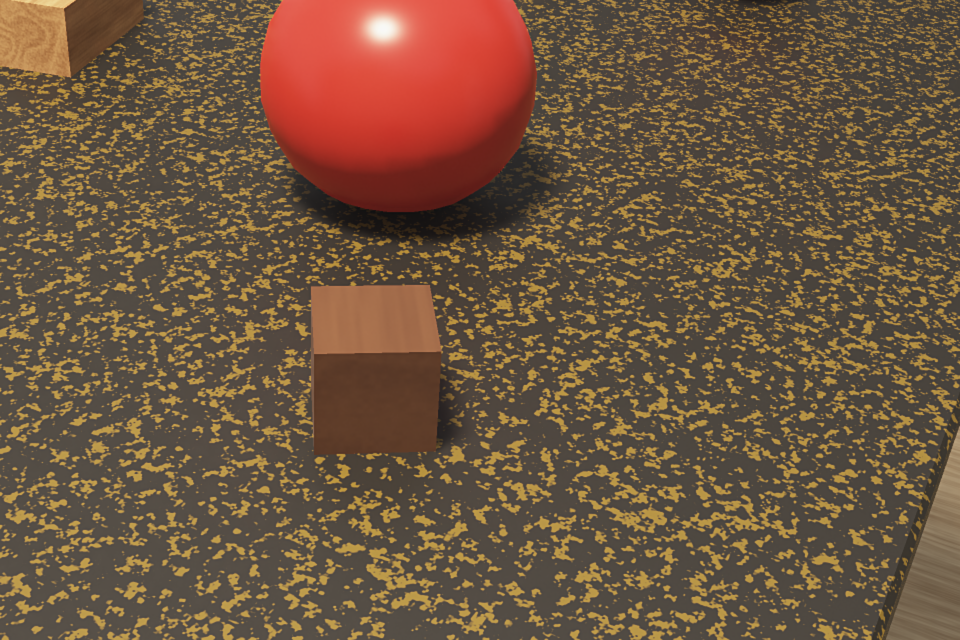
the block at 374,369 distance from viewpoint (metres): 0.33
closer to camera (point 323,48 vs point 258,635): point 258,635
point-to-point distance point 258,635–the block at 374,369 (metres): 0.07
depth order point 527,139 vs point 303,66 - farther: point 527,139
